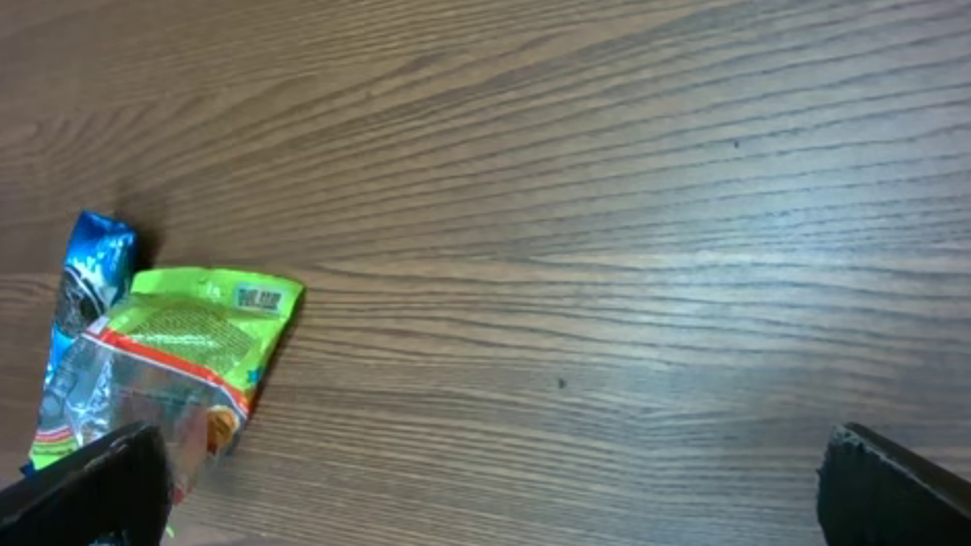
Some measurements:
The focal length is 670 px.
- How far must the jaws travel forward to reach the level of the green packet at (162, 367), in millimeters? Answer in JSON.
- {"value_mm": 228}
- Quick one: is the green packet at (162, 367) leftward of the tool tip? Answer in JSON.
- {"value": true}
